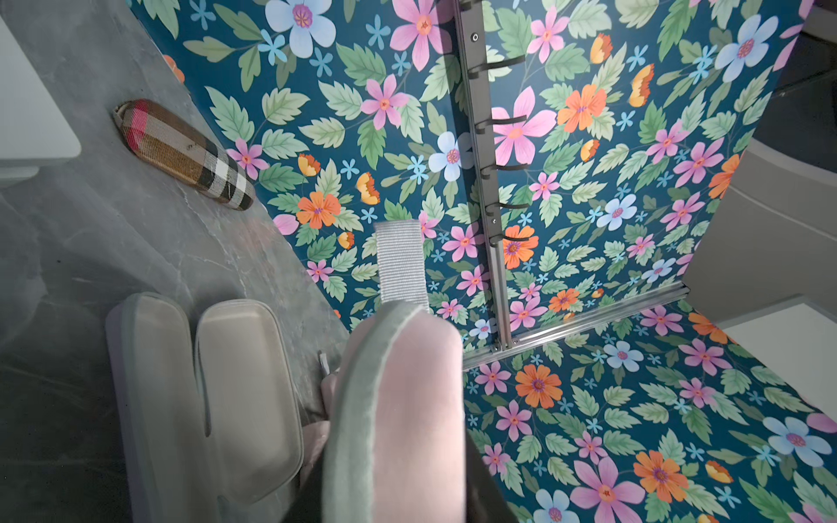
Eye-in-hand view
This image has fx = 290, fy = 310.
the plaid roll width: 5.2 cm
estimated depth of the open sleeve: 27.1 cm
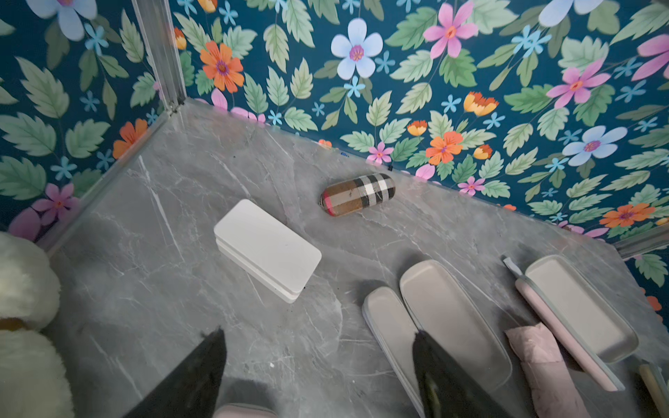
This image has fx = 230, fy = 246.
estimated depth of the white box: 31.2 cm
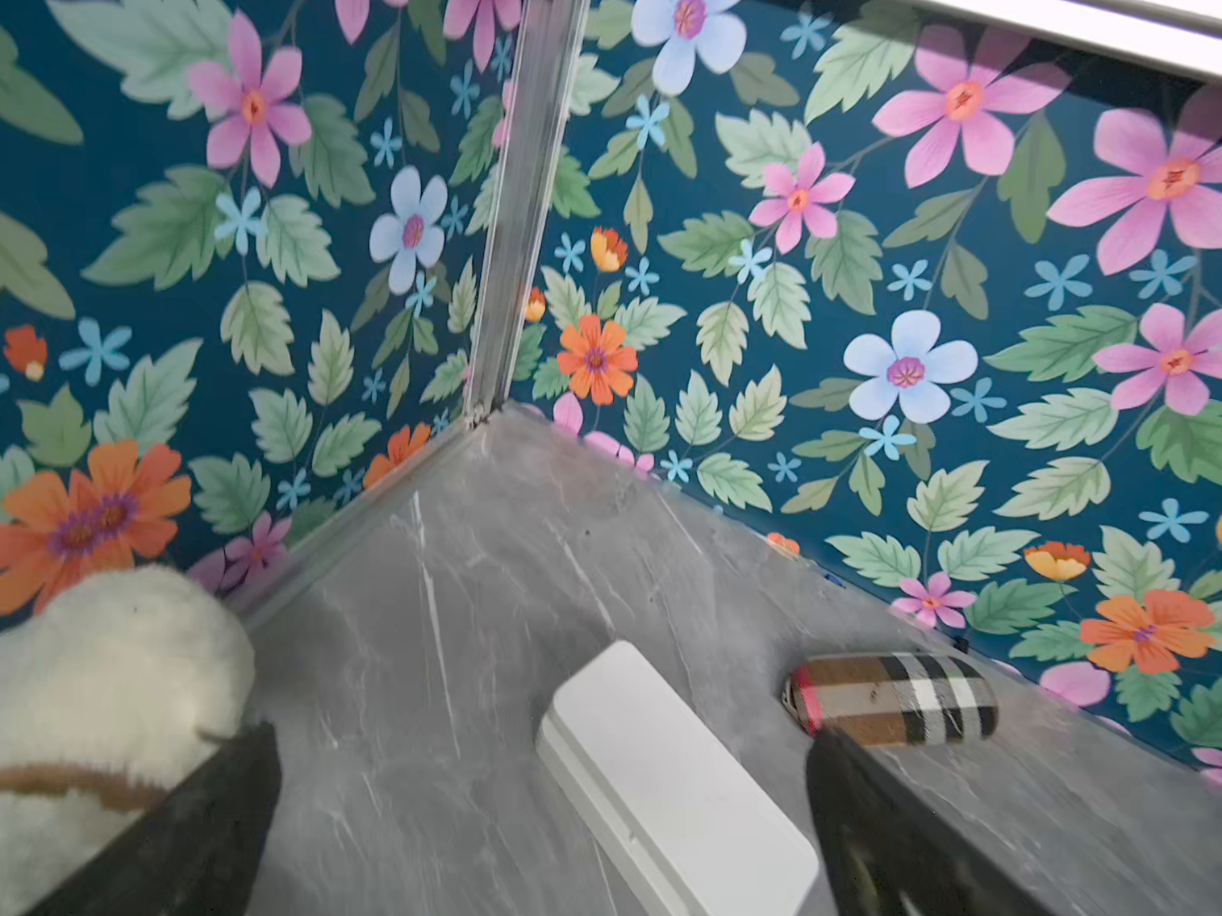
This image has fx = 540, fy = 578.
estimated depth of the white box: 27.7 cm
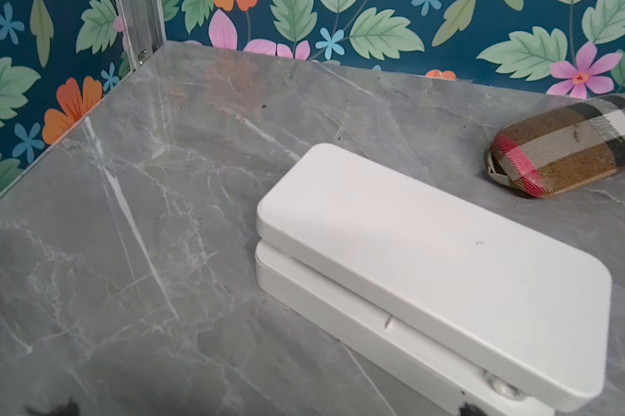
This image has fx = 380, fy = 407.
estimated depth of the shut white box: 15.9 cm
